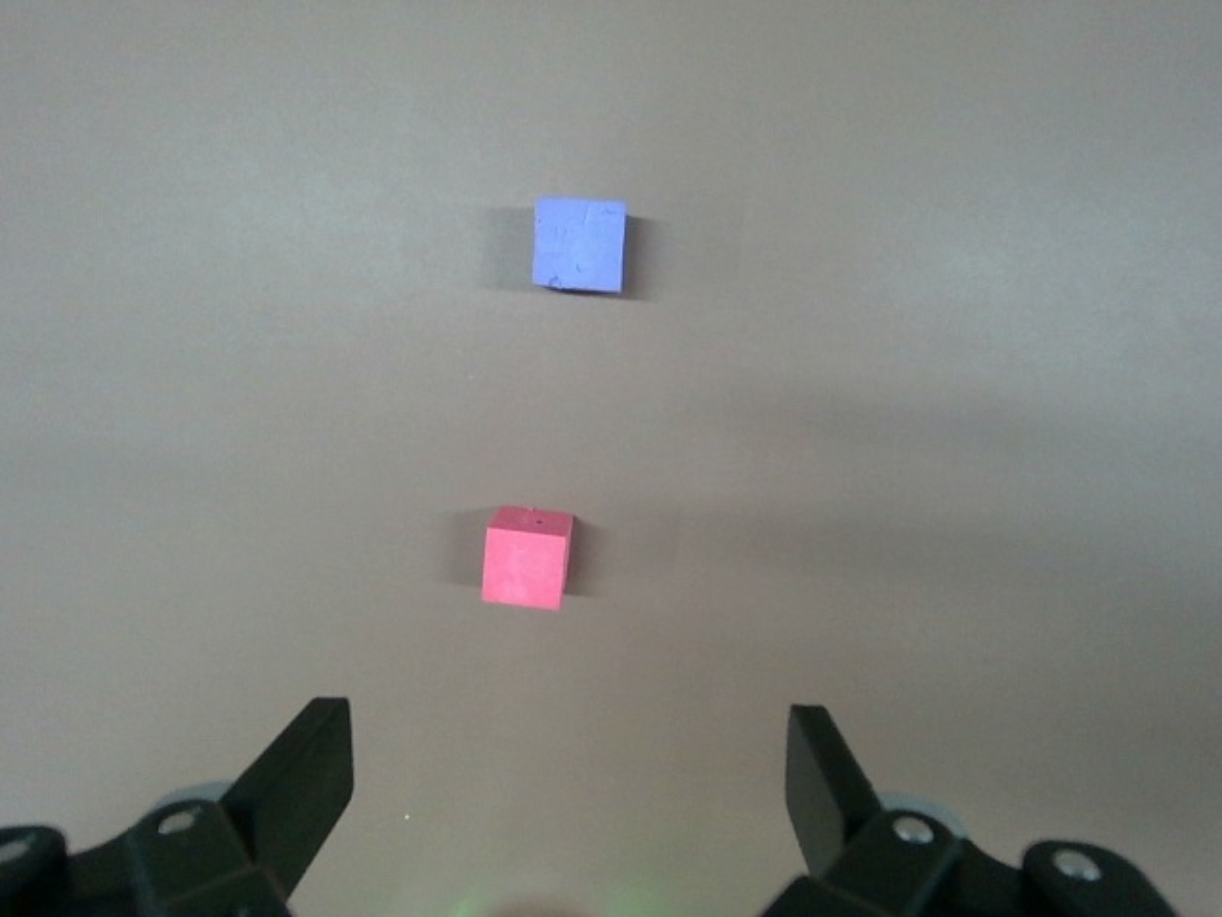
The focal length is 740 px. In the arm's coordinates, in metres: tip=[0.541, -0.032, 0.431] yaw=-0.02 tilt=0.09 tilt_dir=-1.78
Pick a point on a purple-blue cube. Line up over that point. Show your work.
Purple-blue cube: at (579, 234)
Spot straight below the gripper: (613, 450)
Gap right in the image ~ -0.019 m
Gap up in the image ~ 0.160 m
Image right, in the arm's axes = (cos(yaw), sin(yaw)) = (cos(-0.02), sin(-0.02)) = (1.000, -0.020)
Image up, in the arm's axes = (-sin(yaw), cos(yaw)) = (0.020, 1.000)
Move = gap right * image right + gap up * image up = -0.019 * (1.000, -0.020) + 0.160 * (0.020, 1.000) = (-0.016, 0.160) m
Target = tip + move = (0.541, -0.032) + (-0.016, 0.160) = (0.525, 0.128) m
Distance to move = sqrt((-0.016)**2 + 0.160**2) = 0.161 m
Lined up to begin with (within 0.02 m)? 0.161 >= 0.02, so no
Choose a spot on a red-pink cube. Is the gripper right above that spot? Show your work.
Red-pink cube: at (527, 539)
Spot straight below the gripper: (613, 450)
Gap right in the image ~ -0.064 m
Gap up in the image ~ -0.057 m
Image right, in the arm's axes = (cos(yaw), sin(yaw)) = (cos(-0.02), sin(-0.02)) = (1.000, -0.020)
Image up, in the arm's axes = (-sin(yaw), cos(yaw)) = (0.020, 1.000)
Move = gap right * image right + gap up * image up = -0.064 * (1.000, -0.020) + (-0.057) * (0.020, 1.000) = (-0.065, -0.056) m
Target = tip + move = (0.541, -0.032) + (-0.065, -0.056) = (0.476, -0.088) m
Distance to move = sqrt((-0.065)**2 + (-0.056)**2) = 0.086 m
Lined up (within 0.02 m)? 0.086 >= 0.02, so no
